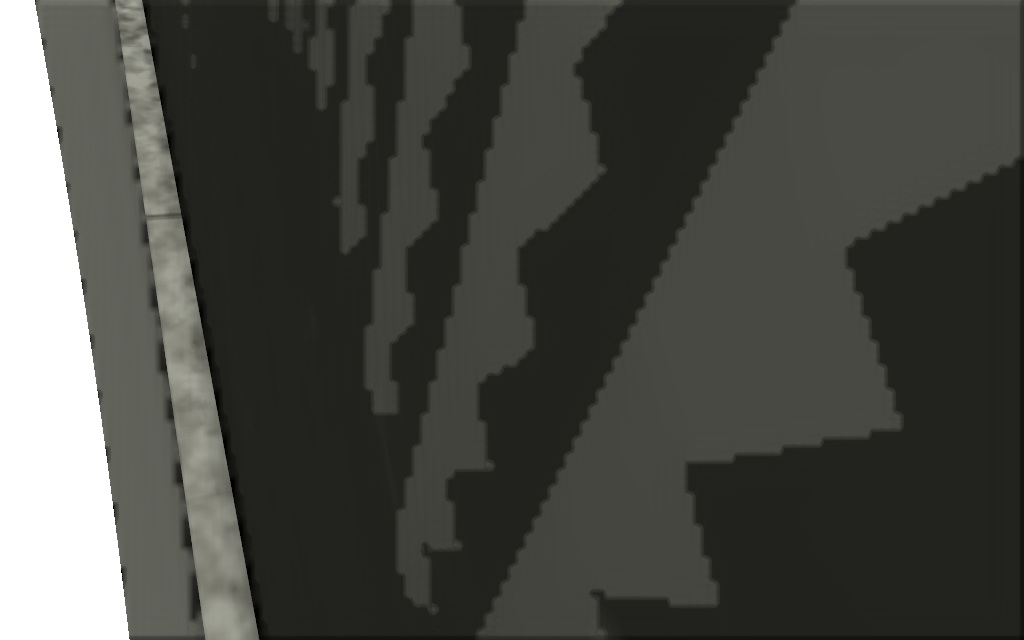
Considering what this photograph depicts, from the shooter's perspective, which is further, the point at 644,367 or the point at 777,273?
the point at 644,367

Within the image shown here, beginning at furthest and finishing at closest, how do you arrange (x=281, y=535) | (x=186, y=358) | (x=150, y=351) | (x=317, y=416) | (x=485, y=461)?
1. (x=186, y=358)
2. (x=281, y=535)
3. (x=317, y=416)
4. (x=485, y=461)
5. (x=150, y=351)

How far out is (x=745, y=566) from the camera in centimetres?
7.5

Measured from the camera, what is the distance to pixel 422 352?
6.30 inches

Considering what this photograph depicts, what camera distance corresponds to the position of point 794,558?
0.225ft

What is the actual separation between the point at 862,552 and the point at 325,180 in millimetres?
191

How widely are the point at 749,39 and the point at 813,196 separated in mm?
15

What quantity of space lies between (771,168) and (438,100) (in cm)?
8.1

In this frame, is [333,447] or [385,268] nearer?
[385,268]

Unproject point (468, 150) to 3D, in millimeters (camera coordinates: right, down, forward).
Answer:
(-7, -28, 124)

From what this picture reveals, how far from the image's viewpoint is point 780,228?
0.065 metres

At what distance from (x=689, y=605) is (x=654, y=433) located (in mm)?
19

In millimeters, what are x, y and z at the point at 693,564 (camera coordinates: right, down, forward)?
(20, 26, 83)

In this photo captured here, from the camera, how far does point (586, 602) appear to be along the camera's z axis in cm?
10.7

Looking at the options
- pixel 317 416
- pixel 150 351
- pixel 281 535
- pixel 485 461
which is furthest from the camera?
pixel 281 535

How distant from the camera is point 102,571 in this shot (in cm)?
79.8

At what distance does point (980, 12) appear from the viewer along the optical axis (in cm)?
4.8

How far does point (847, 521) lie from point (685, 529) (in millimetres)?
23

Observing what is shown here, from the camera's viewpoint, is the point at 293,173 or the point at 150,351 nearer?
the point at 150,351

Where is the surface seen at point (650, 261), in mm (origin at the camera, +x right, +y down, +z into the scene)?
(15, -6, 83)

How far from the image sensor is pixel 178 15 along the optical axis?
2.232ft

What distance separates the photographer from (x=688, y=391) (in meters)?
0.079
